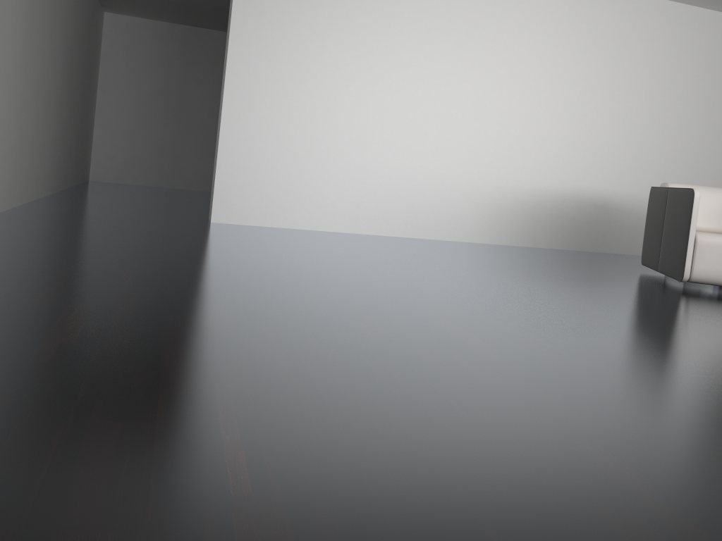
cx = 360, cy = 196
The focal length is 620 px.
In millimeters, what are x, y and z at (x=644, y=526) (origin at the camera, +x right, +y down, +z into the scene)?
(481, 562, 1055)

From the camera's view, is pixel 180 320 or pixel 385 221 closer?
pixel 180 320

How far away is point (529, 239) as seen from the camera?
5773 mm

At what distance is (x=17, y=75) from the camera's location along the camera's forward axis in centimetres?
426

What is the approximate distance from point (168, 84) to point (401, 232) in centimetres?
474

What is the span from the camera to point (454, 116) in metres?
5.47

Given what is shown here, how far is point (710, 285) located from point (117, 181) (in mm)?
7164

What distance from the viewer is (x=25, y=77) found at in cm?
448

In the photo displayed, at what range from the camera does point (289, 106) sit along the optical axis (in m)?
5.05

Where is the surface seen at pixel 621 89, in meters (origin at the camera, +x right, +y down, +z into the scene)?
(2.49, -1.02, 5.93)

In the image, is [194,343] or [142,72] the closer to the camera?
[194,343]

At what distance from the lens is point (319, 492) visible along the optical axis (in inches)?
41.4

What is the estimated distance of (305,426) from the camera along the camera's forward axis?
131 cm

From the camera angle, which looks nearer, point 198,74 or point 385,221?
point 385,221

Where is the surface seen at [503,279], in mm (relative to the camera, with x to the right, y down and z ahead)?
(832, 488, 3636)

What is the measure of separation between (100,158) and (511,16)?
573 centimetres

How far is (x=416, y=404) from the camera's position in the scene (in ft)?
4.92

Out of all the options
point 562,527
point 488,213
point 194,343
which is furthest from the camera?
point 488,213

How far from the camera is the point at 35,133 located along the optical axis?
4.98 m

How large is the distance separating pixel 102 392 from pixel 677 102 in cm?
618

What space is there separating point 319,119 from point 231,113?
710 mm

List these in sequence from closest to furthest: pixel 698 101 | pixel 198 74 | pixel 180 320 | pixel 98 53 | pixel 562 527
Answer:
1. pixel 562 527
2. pixel 180 320
3. pixel 698 101
4. pixel 98 53
5. pixel 198 74

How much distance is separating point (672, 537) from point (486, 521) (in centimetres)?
31
